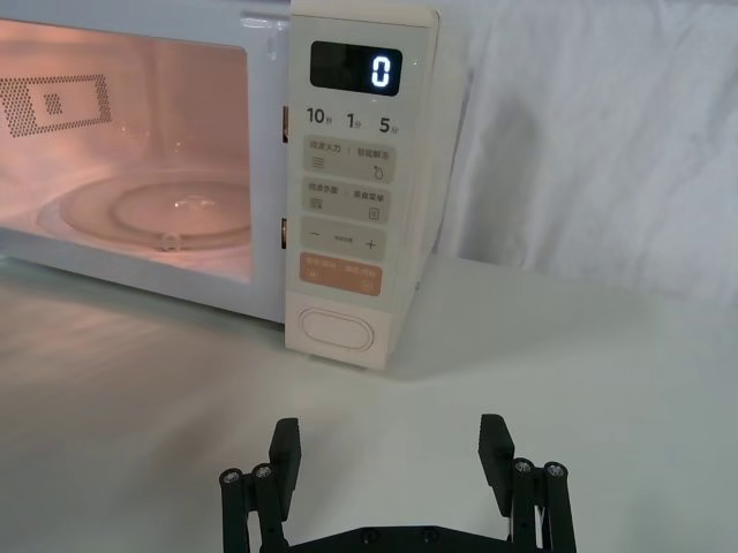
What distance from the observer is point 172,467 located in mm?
270

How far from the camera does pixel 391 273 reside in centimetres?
30.5

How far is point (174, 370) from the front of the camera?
0.343 meters

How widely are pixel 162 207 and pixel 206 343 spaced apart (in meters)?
0.196

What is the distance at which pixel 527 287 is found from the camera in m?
0.518

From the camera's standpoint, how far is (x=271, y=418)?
312mm

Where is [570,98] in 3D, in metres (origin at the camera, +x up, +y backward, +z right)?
(0.216, -0.537, 0.241)

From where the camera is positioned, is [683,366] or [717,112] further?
[717,112]

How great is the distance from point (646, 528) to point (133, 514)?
29.4 centimetres

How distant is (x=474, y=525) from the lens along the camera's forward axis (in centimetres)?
25.7

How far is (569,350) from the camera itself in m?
0.418

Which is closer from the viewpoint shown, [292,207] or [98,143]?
[292,207]

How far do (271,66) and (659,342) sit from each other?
42.9 centimetres

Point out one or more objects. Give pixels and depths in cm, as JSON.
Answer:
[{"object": "button", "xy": [340, 332], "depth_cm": 33.7}, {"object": "orange key", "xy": [343, 275], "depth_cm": 31.4}]

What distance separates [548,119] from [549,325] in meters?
0.264

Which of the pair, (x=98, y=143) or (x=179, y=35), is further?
(x=98, y=143)

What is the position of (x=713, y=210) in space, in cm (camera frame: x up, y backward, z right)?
(8.4, -54.6, 41.9)

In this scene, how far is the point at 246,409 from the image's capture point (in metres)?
0.316
